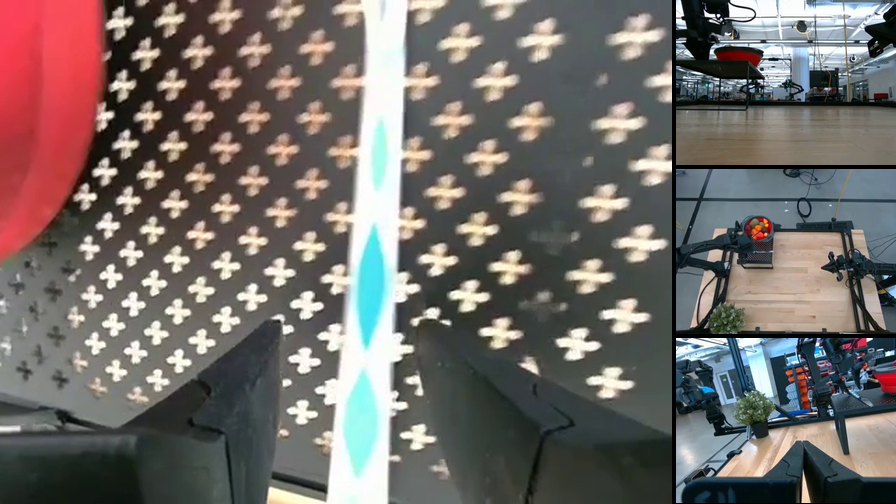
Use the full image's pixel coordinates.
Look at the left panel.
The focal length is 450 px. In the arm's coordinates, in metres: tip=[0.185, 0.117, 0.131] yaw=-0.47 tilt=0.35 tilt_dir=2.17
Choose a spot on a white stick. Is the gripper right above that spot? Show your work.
White stick: pixel (362, 378)
Going straight down, the gripper lands at: (350, 332)
Offset right in the picture: about 0.004 m
Offset up in the picture: about -0.012 m
Picture right, in the arm's axes = (cos(yaw), sin(yaw)) = (cos(-0.47), sin(-0.47)) = (0.892, -0.453)
Picture up, in the arm's axes = (-sin(yaw), cos(yaw)) = (0.453, 0.892)
Move = offset right * picture right + offset up * picture up = 0.004 * (0.892, -0.453) + (-0.012) * (0.453, 0.892) = (-0.002, -0.013) m
New position = tip + move = (0.185, 0.117) + (-0.002, -0.013) = (0.183, 0.104) m
Length of the move = sqrt((-0.002)^2 + (-0.013)^2) = 0.013 m
Lined up (within 0.02 m)? 0.013 < 0.02, so yes
